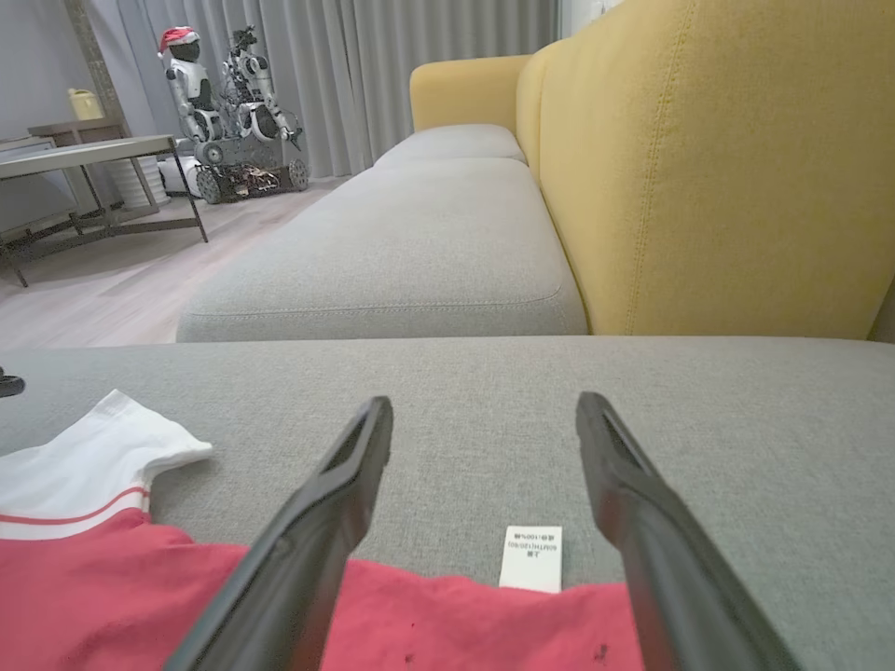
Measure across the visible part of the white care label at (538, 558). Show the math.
Physical size ≈ 2.6 cm
Edge pixels: (501, 558), (562, 559)
Size in the image = √((562 − 501)² + (559 − 558)²) = 61 px
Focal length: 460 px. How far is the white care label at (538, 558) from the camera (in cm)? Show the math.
Depth = focal length × physical size / size in the image = 460 × 2.6 / 61 = 19.6 cm
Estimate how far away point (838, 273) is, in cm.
46.9
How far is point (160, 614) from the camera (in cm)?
17.6
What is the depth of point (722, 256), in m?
0.466
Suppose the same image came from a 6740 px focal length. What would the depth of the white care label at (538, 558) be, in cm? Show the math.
Depth = focal length × physical size / size in the image = 6740 × 2.6 / 61 = 287.3 cm
